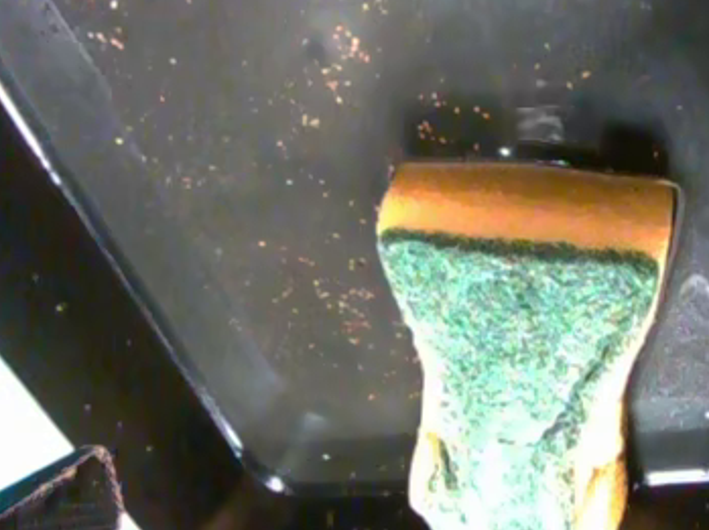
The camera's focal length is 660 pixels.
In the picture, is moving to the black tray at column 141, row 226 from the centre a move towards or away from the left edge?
Towards
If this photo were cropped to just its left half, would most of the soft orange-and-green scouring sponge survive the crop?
No
